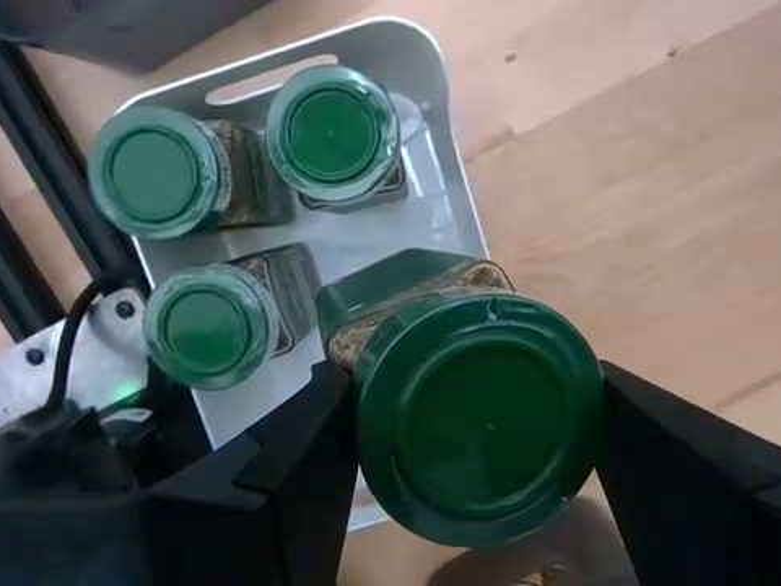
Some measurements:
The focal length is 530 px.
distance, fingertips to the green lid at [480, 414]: 2.1 centimeters.
